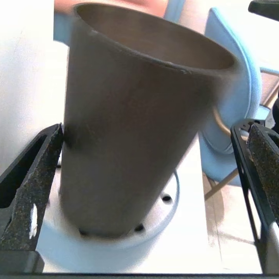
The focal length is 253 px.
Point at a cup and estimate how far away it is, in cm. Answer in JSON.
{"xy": [132, 128], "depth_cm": 10.8}
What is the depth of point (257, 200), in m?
0.348
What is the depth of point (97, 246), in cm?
16.0
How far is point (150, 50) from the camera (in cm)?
14.8
